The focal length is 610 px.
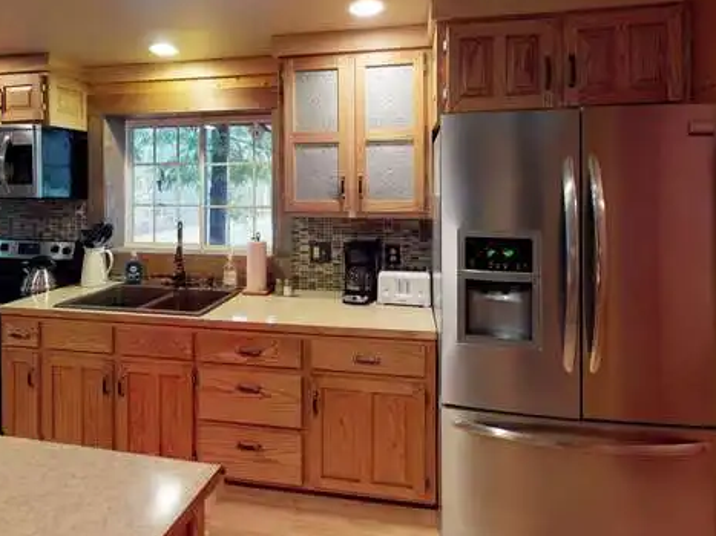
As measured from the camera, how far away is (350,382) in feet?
8.45

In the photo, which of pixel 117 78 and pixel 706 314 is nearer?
pixel 706 314

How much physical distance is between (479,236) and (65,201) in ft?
8.81

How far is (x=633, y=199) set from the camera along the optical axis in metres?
1.98

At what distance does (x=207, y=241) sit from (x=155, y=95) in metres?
0.89

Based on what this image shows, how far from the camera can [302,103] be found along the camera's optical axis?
2.93 m

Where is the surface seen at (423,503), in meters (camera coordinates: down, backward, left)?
(0.99, -2.59, -0.27)

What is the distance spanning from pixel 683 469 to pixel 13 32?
332cm

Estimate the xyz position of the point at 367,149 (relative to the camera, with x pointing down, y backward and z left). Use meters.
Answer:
(-0.56, -2.87, -0.04)

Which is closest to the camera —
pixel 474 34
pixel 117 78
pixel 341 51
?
pixel 474 34

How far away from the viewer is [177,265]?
343 cm

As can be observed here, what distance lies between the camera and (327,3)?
247cm

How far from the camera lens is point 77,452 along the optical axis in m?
1.24

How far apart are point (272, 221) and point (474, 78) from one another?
149 cm

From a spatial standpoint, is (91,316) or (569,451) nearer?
(569,451)

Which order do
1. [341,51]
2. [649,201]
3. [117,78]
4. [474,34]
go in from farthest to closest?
[117,78], [341,51], [474,34], [649,201]

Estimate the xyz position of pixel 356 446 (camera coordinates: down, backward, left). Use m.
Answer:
(0.76, -2.60, 0.01)

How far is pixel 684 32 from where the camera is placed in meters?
2.30

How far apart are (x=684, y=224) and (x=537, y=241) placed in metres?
0.45

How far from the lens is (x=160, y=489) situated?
1082 millimetres

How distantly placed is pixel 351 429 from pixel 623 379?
1.11 meters

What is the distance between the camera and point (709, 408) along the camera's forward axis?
2.00 m

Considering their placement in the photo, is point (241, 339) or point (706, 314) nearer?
point (706, 314)
